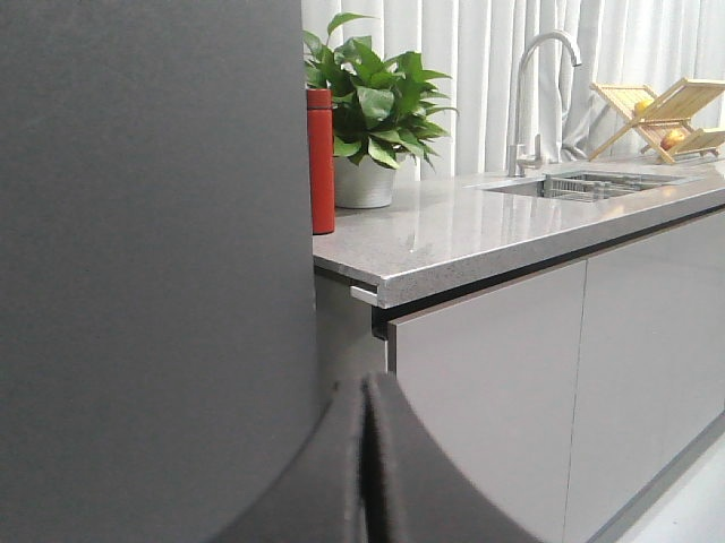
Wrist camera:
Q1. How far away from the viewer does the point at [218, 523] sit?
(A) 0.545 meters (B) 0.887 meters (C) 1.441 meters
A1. (A) 0.545 meters

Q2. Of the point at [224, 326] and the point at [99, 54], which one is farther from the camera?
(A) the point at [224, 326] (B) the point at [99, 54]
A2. (A) the point at [224, 326]

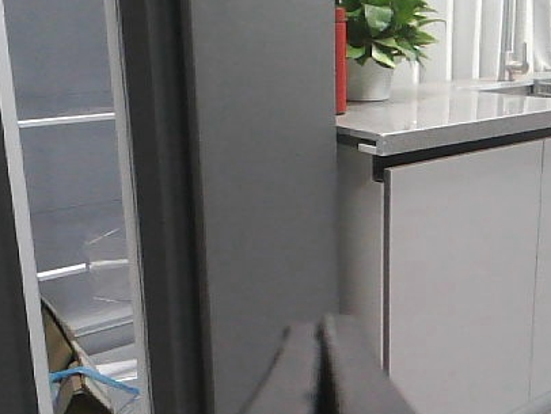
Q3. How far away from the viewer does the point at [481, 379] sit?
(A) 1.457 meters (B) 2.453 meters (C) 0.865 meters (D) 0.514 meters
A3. (A) 1.457 meters

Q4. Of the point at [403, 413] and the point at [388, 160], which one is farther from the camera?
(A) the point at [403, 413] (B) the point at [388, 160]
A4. (B) the point at [388, 160]

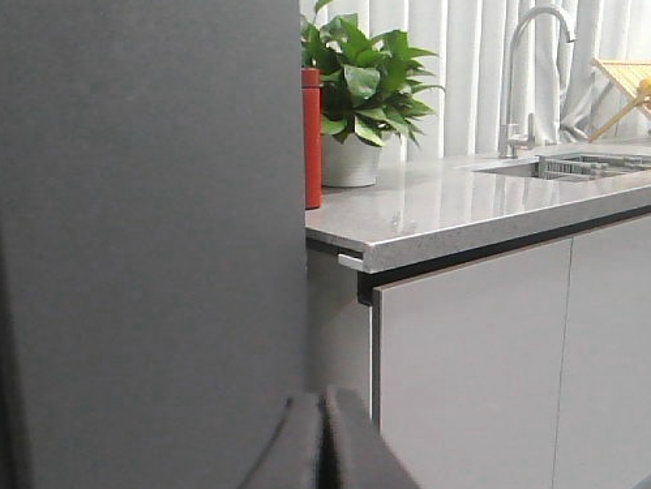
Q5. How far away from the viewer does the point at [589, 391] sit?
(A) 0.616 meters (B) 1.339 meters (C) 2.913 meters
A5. (B) 1.339 meters

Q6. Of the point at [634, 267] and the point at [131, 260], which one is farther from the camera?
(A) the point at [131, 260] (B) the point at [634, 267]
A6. (B) the point at [634, 267]

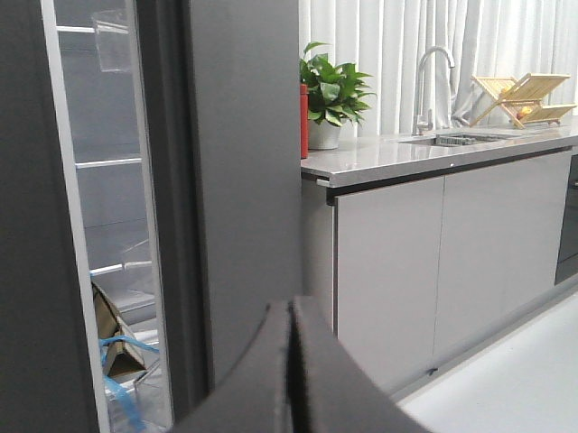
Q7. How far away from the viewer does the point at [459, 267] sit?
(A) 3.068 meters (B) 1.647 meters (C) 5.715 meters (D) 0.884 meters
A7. (B) 1.647 meters

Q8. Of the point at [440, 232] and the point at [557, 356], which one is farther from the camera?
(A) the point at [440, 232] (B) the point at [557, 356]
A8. (B) the point at [557, 356]

